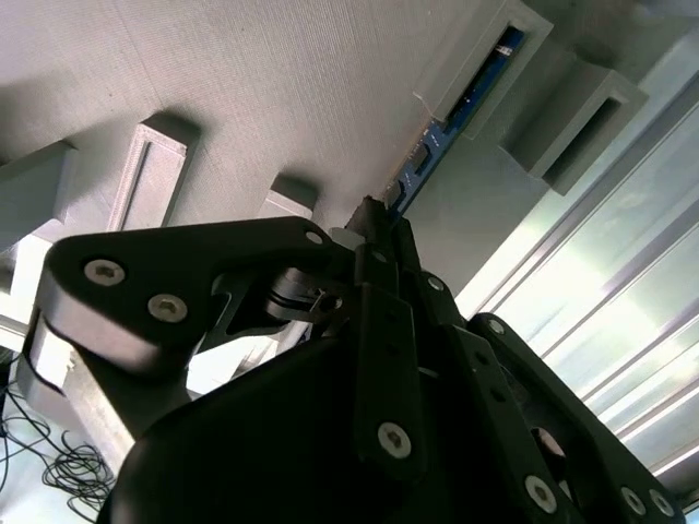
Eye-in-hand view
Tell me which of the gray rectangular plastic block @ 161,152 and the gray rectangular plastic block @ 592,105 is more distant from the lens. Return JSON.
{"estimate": "gray rectangular plastic block @ 161,152"}
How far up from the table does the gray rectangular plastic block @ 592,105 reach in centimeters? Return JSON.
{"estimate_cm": 2.3}
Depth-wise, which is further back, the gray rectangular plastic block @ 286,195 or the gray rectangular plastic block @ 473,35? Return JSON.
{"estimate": "gray rectangular plastic block @ 286,195"}
